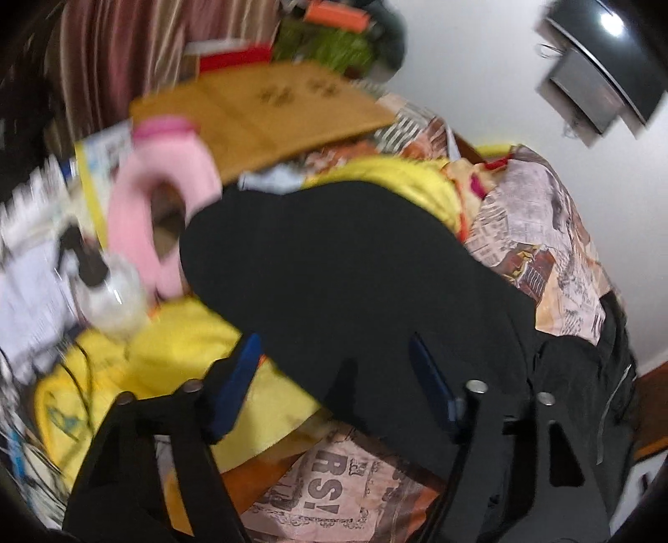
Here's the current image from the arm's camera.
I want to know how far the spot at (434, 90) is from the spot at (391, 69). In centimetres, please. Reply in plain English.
The actual distance between the spot at (434, 90) and the spot at (391, 69) is close to 28.6 centimetres.
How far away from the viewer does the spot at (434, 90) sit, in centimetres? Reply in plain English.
The distance from the camera to the spot at (434, 90) is 109.1 centimetres.
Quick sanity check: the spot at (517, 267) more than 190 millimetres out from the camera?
Yep.
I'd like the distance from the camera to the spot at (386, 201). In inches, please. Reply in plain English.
The depth of the spot at (386, 201) is 8.9 inches.
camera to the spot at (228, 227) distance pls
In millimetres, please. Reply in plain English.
Measured from the camera, the spot at (228, 227) is 214 millimetres away.
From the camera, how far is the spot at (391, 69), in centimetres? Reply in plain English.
The range from the camera to the spot at (391, 69) is 114.3 centimetres.
